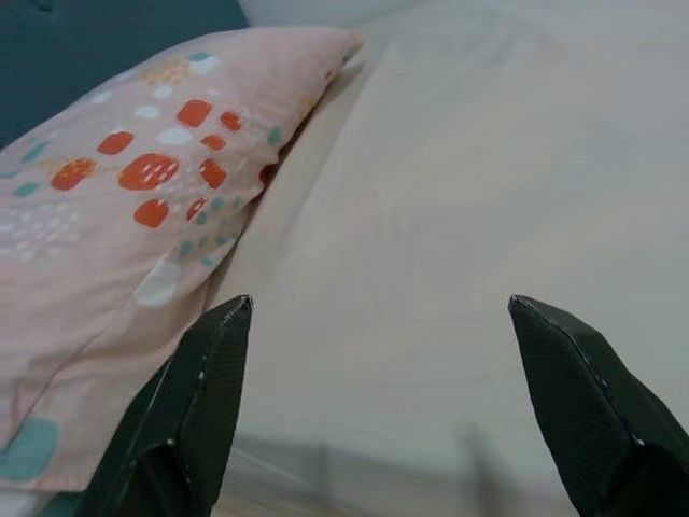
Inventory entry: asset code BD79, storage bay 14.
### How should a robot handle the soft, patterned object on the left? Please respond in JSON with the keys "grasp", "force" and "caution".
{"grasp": "pinch a corner or a fold of the fabric", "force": "gentle to moderate", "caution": "avoid snagging or tearing the fabric"}

### Give me the direct distance from the surface at <272, 115> to the pillow at <129, 205>. [centimeters] No need to be exact. Return JSON.
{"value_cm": 21}

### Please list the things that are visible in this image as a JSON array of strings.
["pink patterned pillow", "white sheet-like surface", "dark teal surface in the upper left corner", "two black gripper fingers"]

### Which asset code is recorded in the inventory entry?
The recorded asset code is BD79.

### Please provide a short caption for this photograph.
Gripper above a bed with a patterned pillow

